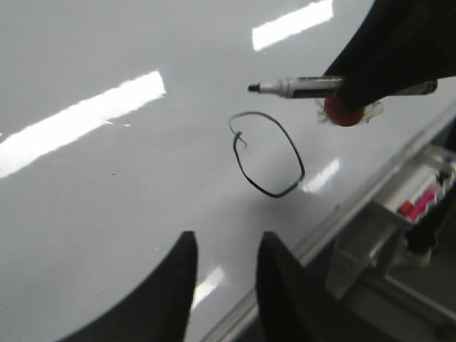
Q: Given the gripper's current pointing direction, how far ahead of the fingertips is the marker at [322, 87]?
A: Roughly 13.3 cm.
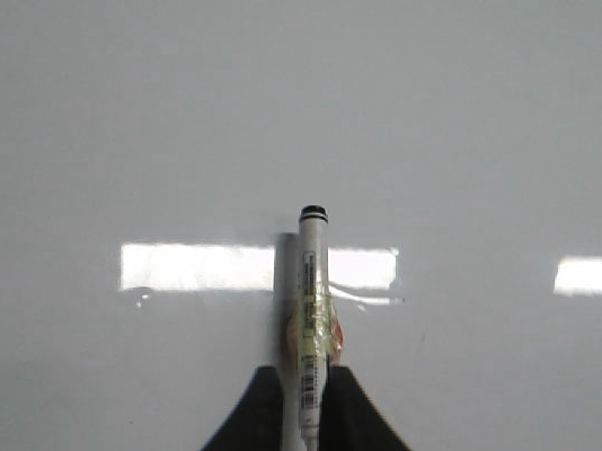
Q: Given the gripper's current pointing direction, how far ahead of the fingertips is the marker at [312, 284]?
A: Roughly 13.5 cm.
